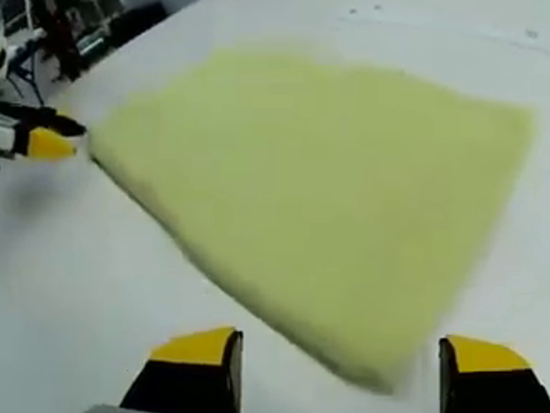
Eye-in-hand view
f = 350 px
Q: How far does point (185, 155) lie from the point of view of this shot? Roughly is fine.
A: 27 cm
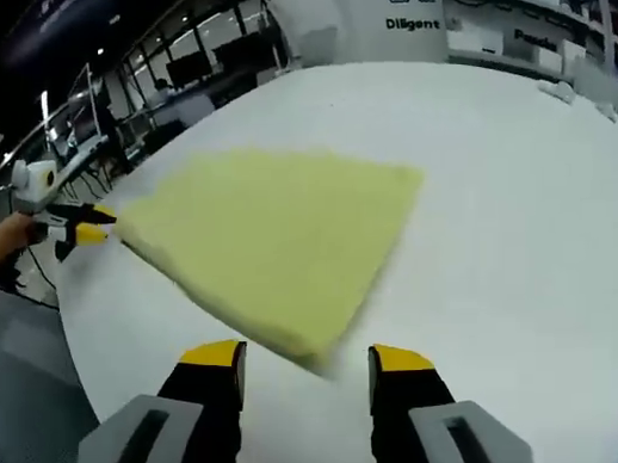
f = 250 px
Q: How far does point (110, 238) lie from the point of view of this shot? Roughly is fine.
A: 32 cm
